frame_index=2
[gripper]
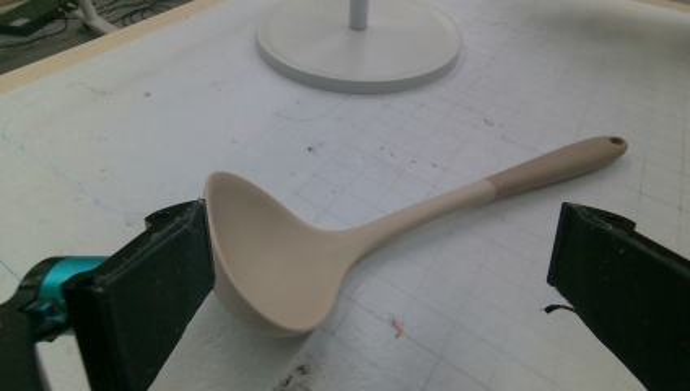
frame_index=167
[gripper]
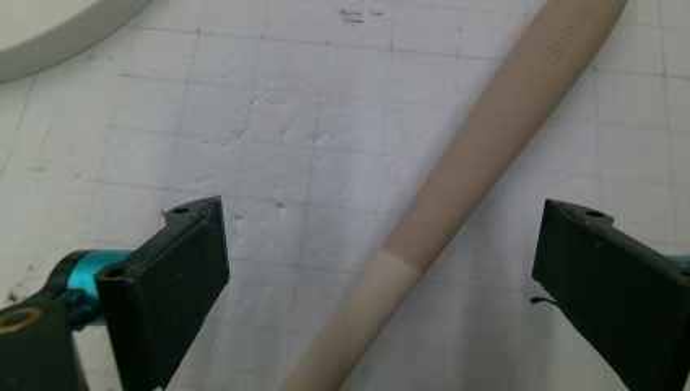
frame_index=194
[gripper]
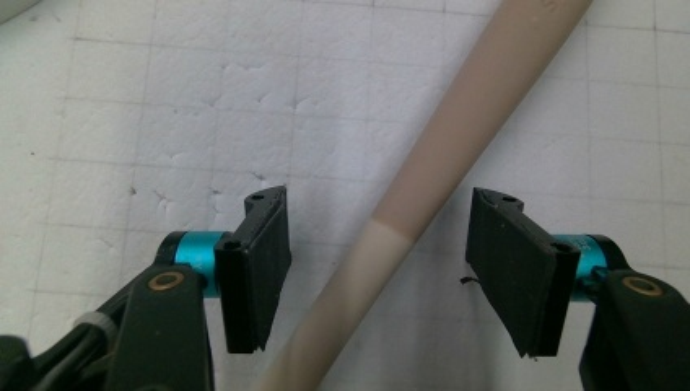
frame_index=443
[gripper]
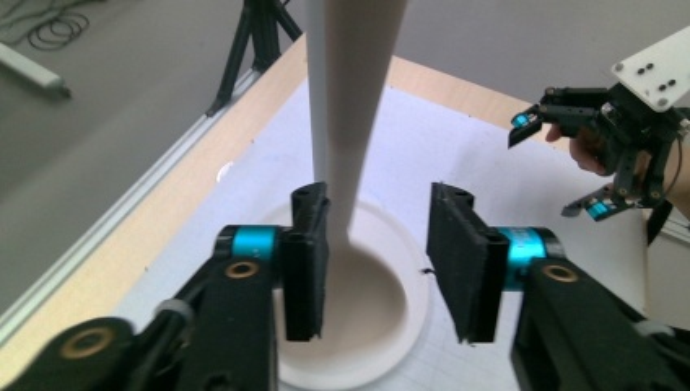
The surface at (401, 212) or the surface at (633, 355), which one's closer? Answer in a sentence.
The surface at (633, 355) is in front.
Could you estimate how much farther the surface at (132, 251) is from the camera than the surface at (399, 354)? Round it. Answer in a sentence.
My estimate is 5 centimetres.
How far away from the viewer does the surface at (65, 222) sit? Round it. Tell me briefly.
109 centimetres from the camera.
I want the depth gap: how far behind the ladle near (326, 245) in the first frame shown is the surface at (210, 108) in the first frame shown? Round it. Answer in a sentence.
I'd say 9 centimetres.
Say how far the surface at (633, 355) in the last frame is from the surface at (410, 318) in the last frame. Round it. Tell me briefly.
Close to 32 centimetres.
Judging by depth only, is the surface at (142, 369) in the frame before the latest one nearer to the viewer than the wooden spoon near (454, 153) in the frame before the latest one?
Yes
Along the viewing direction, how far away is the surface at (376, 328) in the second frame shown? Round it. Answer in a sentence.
It's about 9 centimetres away.
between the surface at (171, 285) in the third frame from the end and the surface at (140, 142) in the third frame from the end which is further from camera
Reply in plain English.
Looks like the surface at (140, 142) in the third frame from the end.
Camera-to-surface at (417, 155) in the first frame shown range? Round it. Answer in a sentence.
It's 26 centimetres away.
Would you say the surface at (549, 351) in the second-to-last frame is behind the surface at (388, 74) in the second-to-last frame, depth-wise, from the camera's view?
No
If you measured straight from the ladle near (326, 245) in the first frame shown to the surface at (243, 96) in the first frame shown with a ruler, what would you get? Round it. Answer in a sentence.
It's about 16 centimetres.
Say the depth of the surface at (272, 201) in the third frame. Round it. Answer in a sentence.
It's about 8 centimetres away.
